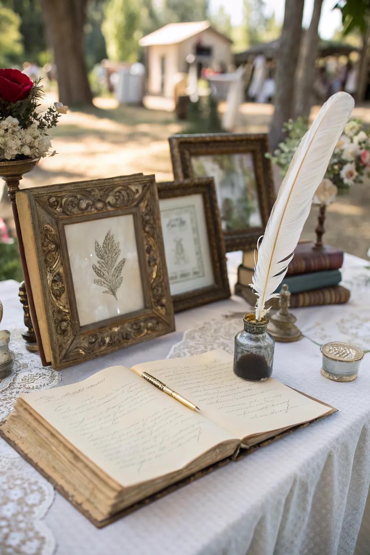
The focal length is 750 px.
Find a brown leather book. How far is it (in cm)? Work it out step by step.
Pixel: (300, 298)
Edges: (235, 293), (348, 297)
Apparent span = √((348 − 235)² + (297 − 293)²) = 113 px
True span ≈ 18.1 cm
Distance = focal length × true span / apparent span = 750 × 18.1 / 113 = 120.1 cm
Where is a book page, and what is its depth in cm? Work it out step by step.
Pixel: (127, 424)
Edges: (22, 396), (237, 443)
Apparent span = √((237 − 22)² + (443 − 396)²) = 220 px
True span ≈ 24.0 cm
Distance = focal length × true span / apparent span = 750 × 24.0 / 220 = 81.8 cm
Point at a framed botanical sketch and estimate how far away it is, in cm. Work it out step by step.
Pixel: (96, 266)
Edges: (89, 181), (102, 353)
Apparent span = √((102 − 89)² + (353 − 181)²) = 172 px
True span ≈ 22.8 cm
Distance = focal length × true span / apparent span = 750 × 22.8 / 172 = 99.4 cm
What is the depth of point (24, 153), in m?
0.92
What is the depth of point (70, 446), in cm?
79.0
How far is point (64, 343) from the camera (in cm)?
96.1
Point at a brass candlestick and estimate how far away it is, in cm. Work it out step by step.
Pixel: (27, 321)
Edges: (21, 282), (32, 352)
Apparent span = √((32 − 21)² + (352 − 282)²) = 71 px
True span ≈ 9.6 cm
Distance = focal length × true span / apparent span = 750 × 9.6 / 71 = 101.4 cm
